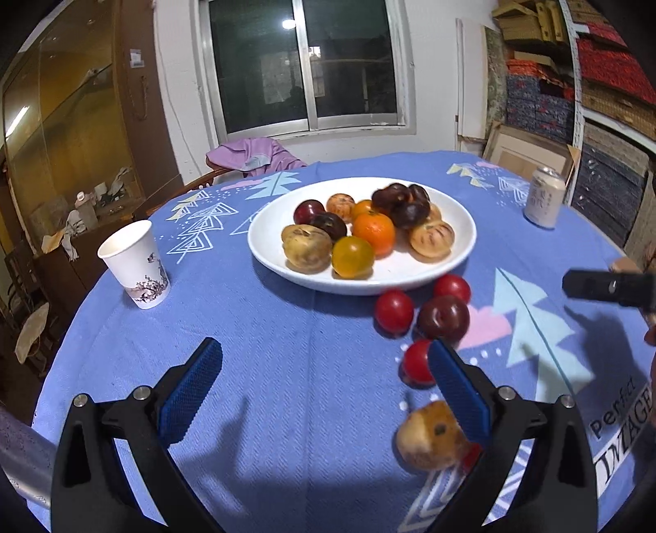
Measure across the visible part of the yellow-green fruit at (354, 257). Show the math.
Actual size ≈ 3.8 cm
Opposite edges: (331, 257), (374, 258)
Size in the image = √((374 − 331)² + (258 − 257)²) = 43 px
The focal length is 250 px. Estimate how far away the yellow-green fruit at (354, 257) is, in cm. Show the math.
Depth = focal length × actual size ÷ size in the image = 250 × 3.8 ÷ 43 = 22.1 cm
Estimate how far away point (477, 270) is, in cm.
23.1
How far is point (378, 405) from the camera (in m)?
0.14
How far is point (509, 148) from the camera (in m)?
1.02
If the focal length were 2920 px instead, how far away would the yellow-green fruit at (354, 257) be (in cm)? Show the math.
Depth = focal length × actual size ÷ size in the image = 2920 × 3.8 ÷ 43 = 258.0 cm
